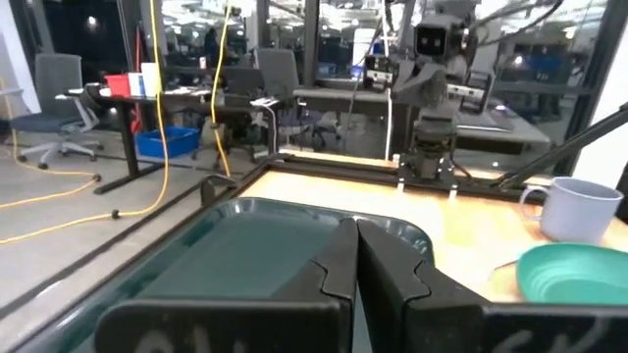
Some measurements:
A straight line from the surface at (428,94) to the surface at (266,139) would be 3.16 m long.
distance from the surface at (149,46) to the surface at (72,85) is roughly 0.90 m
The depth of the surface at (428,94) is 0.44 m.
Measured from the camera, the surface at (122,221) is 2.16 m away.
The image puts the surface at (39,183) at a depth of 2.68 m.
